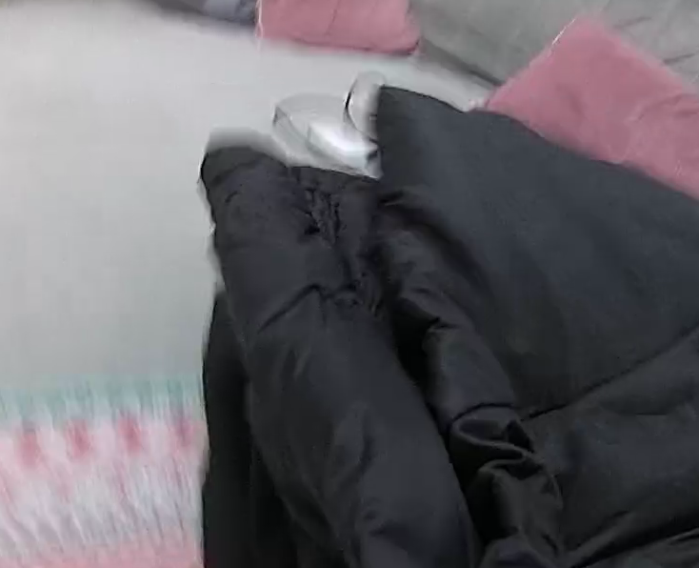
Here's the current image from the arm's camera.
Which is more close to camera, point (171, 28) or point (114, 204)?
point (114, 204)
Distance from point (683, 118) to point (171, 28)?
41.7 inches
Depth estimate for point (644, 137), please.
39.9 inches
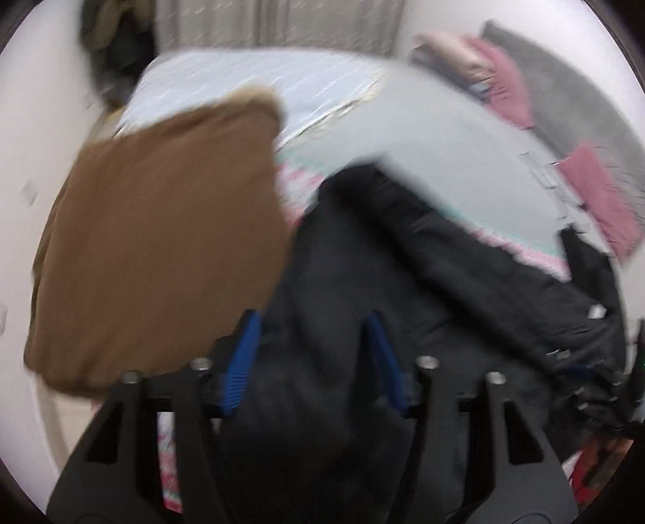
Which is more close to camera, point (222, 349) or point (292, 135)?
point (222, 349)
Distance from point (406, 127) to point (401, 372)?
23.7 inches
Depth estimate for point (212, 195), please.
7.5 inches
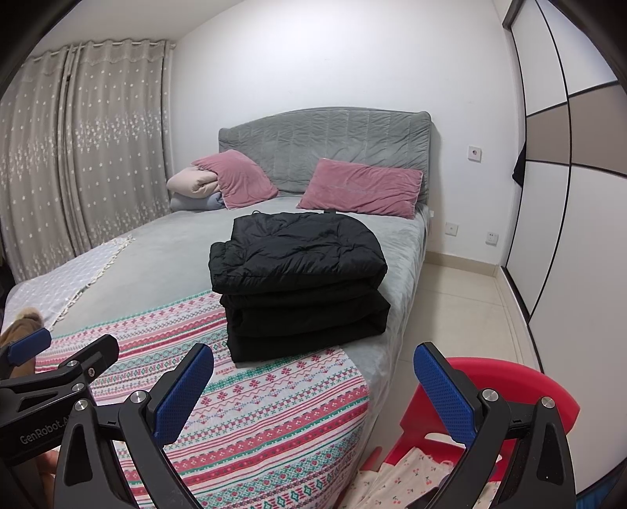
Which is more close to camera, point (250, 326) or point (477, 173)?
point (250, 326)
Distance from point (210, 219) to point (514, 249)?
81.7 inches
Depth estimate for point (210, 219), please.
54.3 inches
